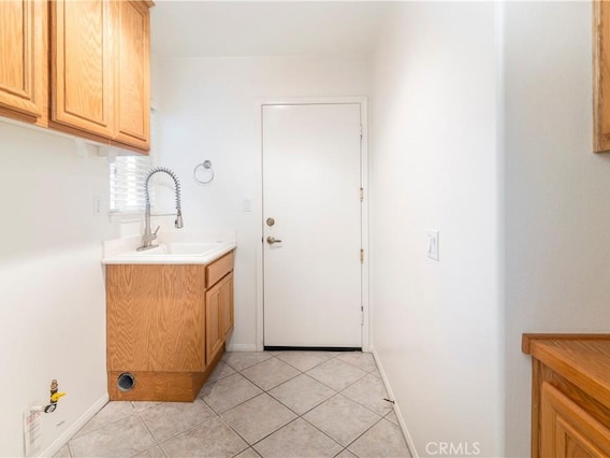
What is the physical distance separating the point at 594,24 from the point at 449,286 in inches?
31.6

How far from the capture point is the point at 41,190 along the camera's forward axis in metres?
1.42

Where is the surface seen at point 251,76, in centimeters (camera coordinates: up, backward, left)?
(130, -258, 45)

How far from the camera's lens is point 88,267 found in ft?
5.71

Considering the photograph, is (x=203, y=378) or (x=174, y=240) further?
(x=174, y=240)

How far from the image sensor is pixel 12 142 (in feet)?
4.16

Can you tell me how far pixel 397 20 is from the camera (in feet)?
5.59

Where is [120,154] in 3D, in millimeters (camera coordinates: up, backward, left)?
(476, -1927, 1174)

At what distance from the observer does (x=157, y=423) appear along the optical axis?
171 centimetres

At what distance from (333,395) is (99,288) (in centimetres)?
160

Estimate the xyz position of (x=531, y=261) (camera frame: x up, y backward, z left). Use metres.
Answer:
(-0.08, -0.77, -0.57)

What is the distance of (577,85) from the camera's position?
78 cm

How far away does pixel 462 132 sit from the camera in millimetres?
941

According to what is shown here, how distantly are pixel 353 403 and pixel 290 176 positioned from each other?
1735 mm

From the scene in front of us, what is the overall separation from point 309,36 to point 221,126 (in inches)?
39.0

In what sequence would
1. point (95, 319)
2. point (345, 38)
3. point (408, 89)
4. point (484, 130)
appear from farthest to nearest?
point (345, 38) → point (95, 319) → point (408, 89) → point (484, 130)

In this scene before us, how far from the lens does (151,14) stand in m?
2.03

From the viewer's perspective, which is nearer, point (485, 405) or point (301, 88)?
point (485, 405)

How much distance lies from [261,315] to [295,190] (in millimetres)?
1113

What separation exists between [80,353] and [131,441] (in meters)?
0.55

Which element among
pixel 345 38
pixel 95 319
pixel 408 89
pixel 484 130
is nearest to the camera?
pixel 484 130

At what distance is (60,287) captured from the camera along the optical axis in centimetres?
153

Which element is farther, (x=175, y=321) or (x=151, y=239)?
(x=151, y=239)
